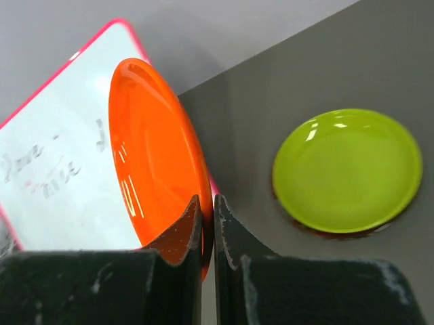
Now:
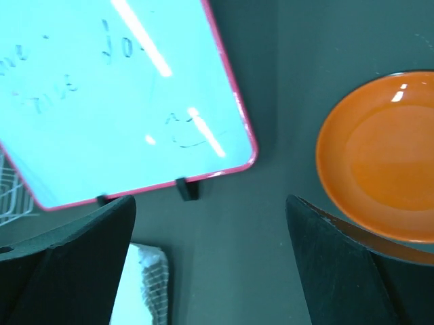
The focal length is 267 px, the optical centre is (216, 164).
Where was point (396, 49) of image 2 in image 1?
[308, 107]
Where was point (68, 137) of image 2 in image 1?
[70, 212]
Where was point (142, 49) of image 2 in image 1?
hidden
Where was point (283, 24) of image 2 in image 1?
[231, 104]
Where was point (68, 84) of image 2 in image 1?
[72, 169]
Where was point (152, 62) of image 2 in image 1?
hidden
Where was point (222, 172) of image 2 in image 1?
hidden
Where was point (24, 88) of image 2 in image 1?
[36, 178]
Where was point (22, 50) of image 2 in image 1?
[37, 148]
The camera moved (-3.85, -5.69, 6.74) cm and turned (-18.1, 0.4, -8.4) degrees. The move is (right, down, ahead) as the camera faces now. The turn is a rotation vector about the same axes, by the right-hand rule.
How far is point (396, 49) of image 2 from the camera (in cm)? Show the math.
Match in image 1: (308, 107)
Lens distortion: small
Without the rotation = (308, 107) rotated by (18.1, -0.4, 8.4) degrees = (332, 26)
Disparity in x = 332 - 396 = -64 px
Pixels from centre = 332 - 216 = 116 px
Depth = (focal length · move right - pixels from centre · move ahead) / disparity = (267 · (-3.85) - 116 · 6.74) / (-64) = (-1027.95 - 781.84) / (-64) = -1809.79 / (-64) = 28.3 cm
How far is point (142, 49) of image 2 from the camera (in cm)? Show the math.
Match in image 1: hidden, so can't triangulate
Depth by eye ≈ 27.6 cm
